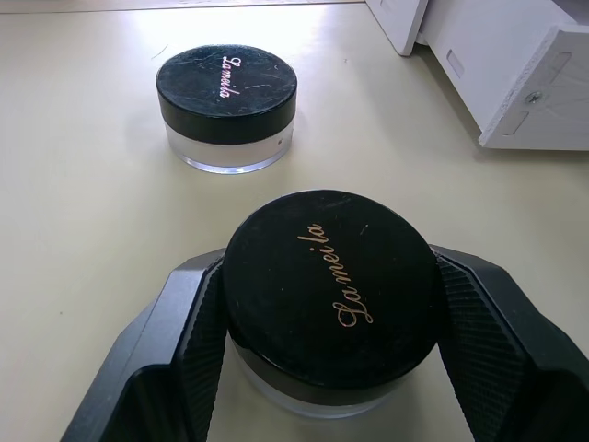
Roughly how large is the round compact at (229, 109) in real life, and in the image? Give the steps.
Actual size ≈ 4.9 cm
Edges: (161, 109), (294, 109)
Size in the image = 294 - 161 = 133 px
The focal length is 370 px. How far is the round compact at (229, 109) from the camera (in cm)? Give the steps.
Depth = focal length · actual size / size in the image = 370 · 4.9 / 133 = 13.6 cm
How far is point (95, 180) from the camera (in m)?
0.13
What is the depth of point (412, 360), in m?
0.07
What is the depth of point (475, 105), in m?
0.16
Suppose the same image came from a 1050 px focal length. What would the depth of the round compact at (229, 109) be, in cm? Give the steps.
Depth = focal length · actual size / size in the image = 1050 · 4.9 / 133 = 38.7 cm
